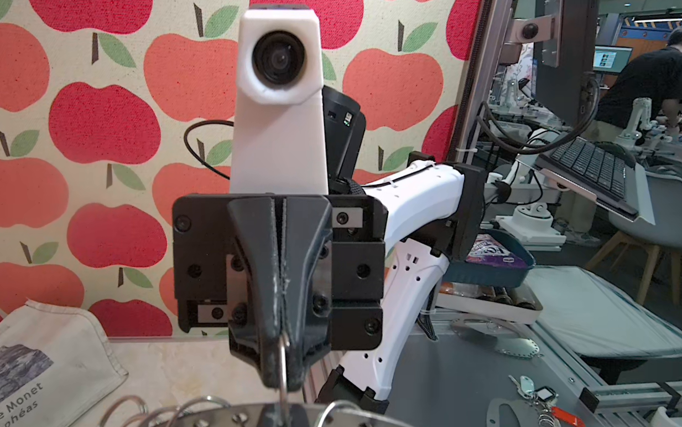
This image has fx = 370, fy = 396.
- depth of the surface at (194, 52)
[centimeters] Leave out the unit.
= 58.6
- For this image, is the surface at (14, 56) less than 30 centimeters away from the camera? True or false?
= false
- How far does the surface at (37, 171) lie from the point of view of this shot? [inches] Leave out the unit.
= 23.2
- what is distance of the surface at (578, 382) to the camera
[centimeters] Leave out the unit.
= 80.7
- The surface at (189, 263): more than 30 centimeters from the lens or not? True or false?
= false
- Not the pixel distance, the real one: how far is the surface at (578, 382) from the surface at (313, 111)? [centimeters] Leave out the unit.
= 86.1
